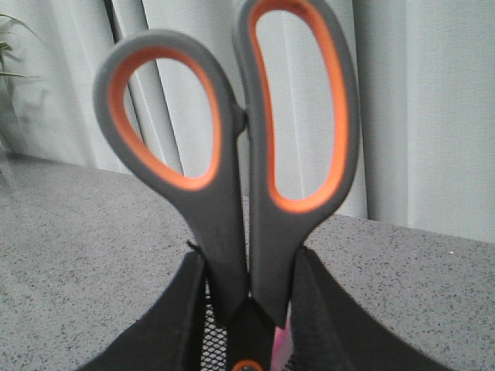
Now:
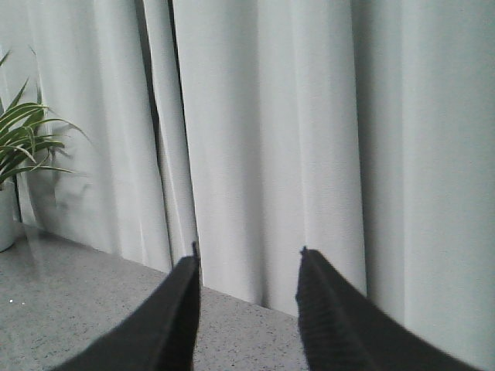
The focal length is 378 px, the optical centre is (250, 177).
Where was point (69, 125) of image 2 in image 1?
[12, 20]
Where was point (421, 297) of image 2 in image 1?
[426, 156]
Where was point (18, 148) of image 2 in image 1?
out of view
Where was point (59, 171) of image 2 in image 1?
[12, 78]
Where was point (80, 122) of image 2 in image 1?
[22, 15]
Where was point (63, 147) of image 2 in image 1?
[10, 49]
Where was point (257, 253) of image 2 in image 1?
hidden
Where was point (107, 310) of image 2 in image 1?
[81, 215]
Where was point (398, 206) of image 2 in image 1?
[400, 54]
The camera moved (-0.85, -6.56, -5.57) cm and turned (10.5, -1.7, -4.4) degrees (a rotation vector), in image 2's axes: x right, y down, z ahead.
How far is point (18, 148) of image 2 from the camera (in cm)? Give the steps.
Same point in image 1: out of view, so can't triangulate
Depth by eye ≈ 72.7 cm
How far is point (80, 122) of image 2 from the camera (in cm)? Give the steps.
Same point in image 1: (22, 15)
Lens distortion: small
With the camera's turn undone = (22, 15) rotated by (-10.5, 1.7, 4.4) degrees = (60, 79)
Shift in y = 79 − 122 = -43 px
Pixels from centre = 79 − 177 = -98 px
Depth = (focal length × move down − pixels from centre × move ahead) ÷ shift = (378 × (-6.56) − (-98) × (-5.57)) ÷ (-43) = (-2479.68 − 545.86) ÷ (-43) = -3025.54 ÷ (-43) = 70.4 cm
